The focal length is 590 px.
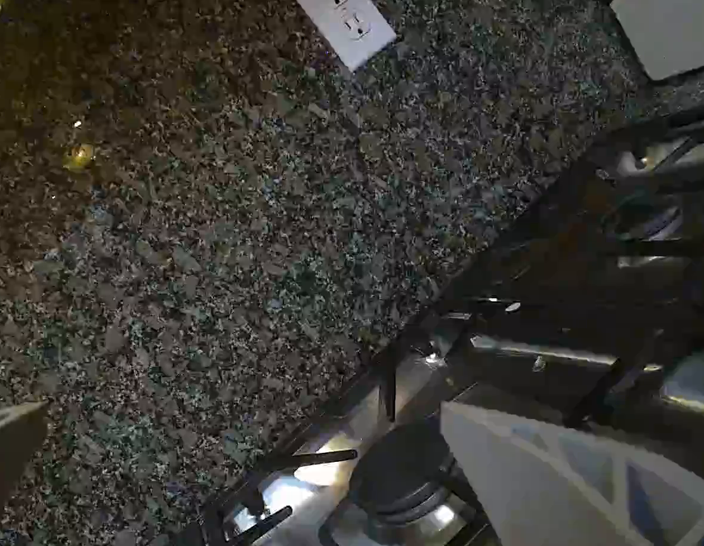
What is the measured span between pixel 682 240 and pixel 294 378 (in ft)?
1.141

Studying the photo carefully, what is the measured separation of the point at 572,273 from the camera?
1.520ft

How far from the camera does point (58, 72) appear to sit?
18.89 inches

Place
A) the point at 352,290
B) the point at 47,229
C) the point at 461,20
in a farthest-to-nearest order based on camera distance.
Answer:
1. the point at 461,20
2. the point at 352,290
3. the point at 47,229

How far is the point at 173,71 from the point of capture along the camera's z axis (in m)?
0.521

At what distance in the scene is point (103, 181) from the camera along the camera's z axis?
1.636 feet

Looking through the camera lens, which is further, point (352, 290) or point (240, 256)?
point (352, 290)

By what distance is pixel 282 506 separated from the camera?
0.435m

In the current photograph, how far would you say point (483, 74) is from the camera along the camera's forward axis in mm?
652

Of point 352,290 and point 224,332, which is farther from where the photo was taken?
point 352,290

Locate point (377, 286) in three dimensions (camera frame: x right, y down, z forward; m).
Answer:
(0.029, 0.014, 0.605)

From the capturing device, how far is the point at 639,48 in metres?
0.715

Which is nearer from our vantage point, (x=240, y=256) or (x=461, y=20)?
(x=240, y=256)

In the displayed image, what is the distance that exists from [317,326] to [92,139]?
281 mm

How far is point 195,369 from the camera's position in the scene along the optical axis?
21.04 inches

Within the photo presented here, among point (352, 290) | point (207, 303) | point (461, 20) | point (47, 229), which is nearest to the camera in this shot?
point (47, 229)

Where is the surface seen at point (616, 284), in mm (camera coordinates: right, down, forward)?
(183, 8, 417)

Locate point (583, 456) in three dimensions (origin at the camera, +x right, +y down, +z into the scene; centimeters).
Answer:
(3.1, 2.5, 8.1)

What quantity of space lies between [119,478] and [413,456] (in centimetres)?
28.4

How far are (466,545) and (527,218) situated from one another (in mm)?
366

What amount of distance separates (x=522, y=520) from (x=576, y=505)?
0.044ft

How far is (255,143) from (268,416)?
267mm

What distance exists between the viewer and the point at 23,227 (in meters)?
0.471
